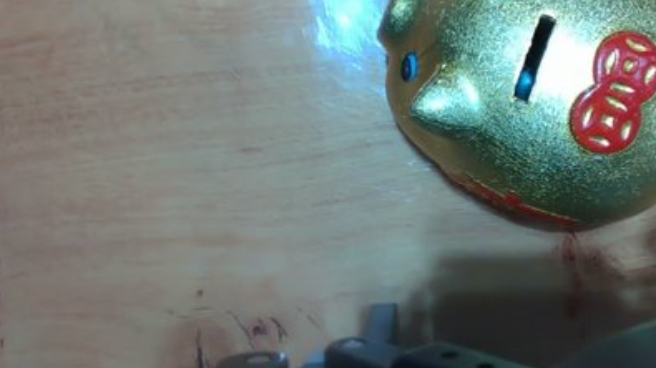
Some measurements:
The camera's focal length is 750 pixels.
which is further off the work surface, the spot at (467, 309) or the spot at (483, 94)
the spot at (483, 94)
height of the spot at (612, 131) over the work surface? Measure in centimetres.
approximately 12 centimetres
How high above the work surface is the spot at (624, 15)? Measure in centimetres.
approximately 12 centimetres
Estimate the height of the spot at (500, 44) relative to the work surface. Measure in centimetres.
approximately 12 centimetres
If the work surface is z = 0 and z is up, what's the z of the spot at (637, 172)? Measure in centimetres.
approximately 11 centimetres
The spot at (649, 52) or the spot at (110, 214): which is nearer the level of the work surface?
the spot at (110, 214)
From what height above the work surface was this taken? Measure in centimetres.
approximately 43 centimetres
